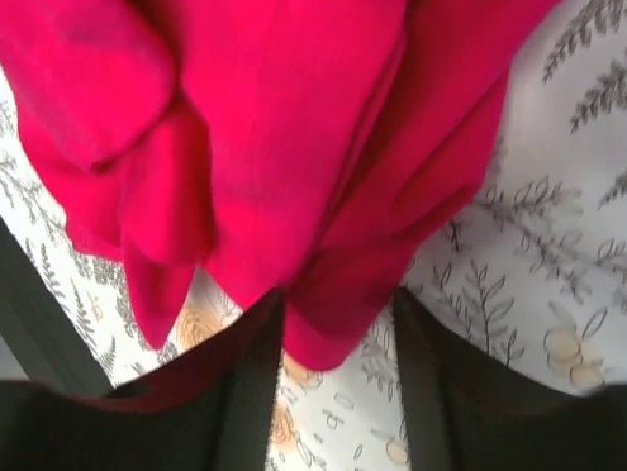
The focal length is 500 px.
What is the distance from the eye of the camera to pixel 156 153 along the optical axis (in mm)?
129

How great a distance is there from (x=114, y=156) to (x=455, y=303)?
0.104 meters

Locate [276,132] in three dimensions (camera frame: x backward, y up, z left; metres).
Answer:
(-0.094, 0.019, 0.007)

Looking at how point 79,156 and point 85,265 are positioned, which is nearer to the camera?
point 79,156

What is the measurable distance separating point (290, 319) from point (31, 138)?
0.118 meters

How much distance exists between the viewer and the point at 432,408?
3.14 inches

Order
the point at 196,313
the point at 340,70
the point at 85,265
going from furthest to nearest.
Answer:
1. the point at 85,265
2. the point at 196,313
3. the point at 340,70

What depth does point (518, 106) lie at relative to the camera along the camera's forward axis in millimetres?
113

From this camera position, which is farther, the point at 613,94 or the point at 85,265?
the point at 85,265

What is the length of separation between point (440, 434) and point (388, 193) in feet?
0.164

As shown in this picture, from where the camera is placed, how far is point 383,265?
0.428 ft

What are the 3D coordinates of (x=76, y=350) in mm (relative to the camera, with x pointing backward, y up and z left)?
(-320, -72, 149)

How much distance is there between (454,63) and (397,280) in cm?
6.5

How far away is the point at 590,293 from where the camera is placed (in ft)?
0.379

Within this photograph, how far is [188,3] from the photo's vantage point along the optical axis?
0.300 feet

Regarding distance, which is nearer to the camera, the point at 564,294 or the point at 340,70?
the point at 340,70

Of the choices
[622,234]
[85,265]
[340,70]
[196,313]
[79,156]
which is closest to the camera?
[340,70]

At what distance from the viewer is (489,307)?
0.133 m

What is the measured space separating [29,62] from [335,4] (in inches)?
3.68

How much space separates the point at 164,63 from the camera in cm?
10.8

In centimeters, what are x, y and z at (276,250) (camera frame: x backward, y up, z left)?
(-12.7, -0.4, 0.9)

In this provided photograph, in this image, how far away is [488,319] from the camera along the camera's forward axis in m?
0.135

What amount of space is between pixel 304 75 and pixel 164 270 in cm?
9.8
